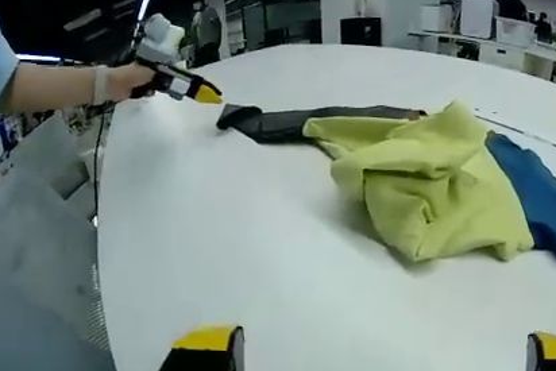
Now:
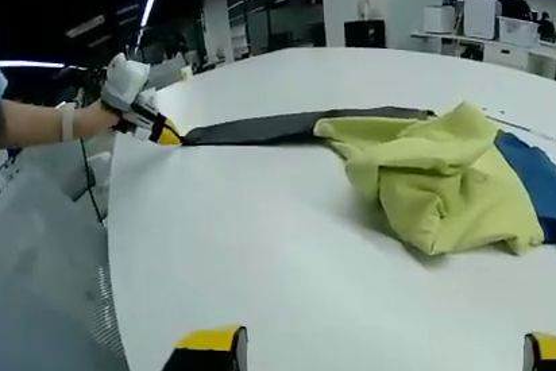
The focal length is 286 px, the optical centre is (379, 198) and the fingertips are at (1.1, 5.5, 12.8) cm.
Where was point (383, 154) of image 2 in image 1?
[369, 156]
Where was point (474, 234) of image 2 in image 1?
[461, 238]
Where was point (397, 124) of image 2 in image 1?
[386, 125]
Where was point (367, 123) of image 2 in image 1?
[356, 123]
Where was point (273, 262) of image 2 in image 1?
[259, 263]
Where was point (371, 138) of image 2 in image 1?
[360, 138]
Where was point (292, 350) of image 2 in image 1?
[281, 352]
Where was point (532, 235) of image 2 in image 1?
[521, 240]
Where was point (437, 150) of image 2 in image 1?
[425, 152]
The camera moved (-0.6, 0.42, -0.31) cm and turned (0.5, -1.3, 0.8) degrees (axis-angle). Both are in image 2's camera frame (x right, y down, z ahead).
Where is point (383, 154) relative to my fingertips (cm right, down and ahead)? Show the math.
Match in image 1: (369, 156)
Lens distortion: small
Corrected for the turn = (369, 156) rotated by (-0.5, 1.3, -0.8) degrees = (375, 159)
Parallax in x = 375 - 383 = -8 px, too small to triangulate
Estimated depth ≈ 21.9 cm
Right of the camera = (x - centre x) · depth / focal length = (383 - 379) · 21.9 / 286 = 0.3 cm
Down from the camera = (y - centre y) · depth / focal length = (154 - 198) · 21.9 / 286 = -3.4 cm
Offset = (right, down, depth) - fingertips = (0.3, -3.4, 21.9) - (1.1, 5.5, 12.8) = (-0.8, -8.9, 9.1) cm
Between the fingers? no
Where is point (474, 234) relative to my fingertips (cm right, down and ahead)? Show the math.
Match in image 1: (461, 238)
Lens distortion: small
Corrected for the turn = (461, 238) rotated by (-0.5, 1.3, -0.8) degrees = (469, 240)
Parallax in y = 240 - 234 = 6 px, too small to triangulate
Estimated depth ≈ 21.1 cm
Right of the camera ≈ 7.3 cm
Down from the camera ≈ 2.7 cm
Offset = (right, down, depth) - fingertips = (7.3, 2.7, 21.1) - (1.1, 5.5, 12.8) = (6.2, -2.8, 8.3) cm
Between the fingers? no
